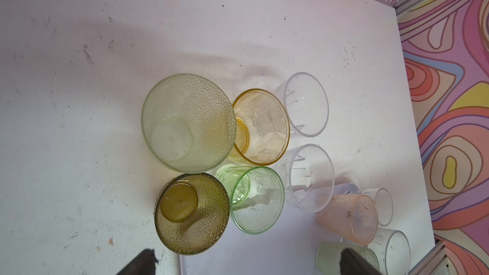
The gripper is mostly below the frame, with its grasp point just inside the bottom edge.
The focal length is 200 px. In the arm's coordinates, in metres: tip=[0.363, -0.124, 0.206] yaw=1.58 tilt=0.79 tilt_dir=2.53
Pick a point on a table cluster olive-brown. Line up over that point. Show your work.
Table cluster olive-brown: pixel (191, 213)
Spot straight below the gripper: (172, 211)
Gap right in the picture ~ 0.025 m
Gap up in the picture ~ -0.004 m
Picture right, in the arm's axes = (cos(yaw), sin(yaw)) = (cos(1.58), sin(1.58)) = (-0.009, 1.000)
Picture up, in the arm's axes = (-sin(yaw), cos(yaw)) = (-1.000, -0.009)
Move = gap right * picture right + gap up * picture up = 0.025 * (-0.009, 1.000) + (-0.004) * (-1.000, -0.009) = (0.004, 0.025) m
Goal = tip + move = (0.363, -0.124) + (0.004, 0.025) = (0.367, -0.099) m
Distance to move = sqrt(0.004**2 + 0.025**2) = 0.025 m
Lined up before moving (within 0.02 m)? 0.025 >= 0.02, so no
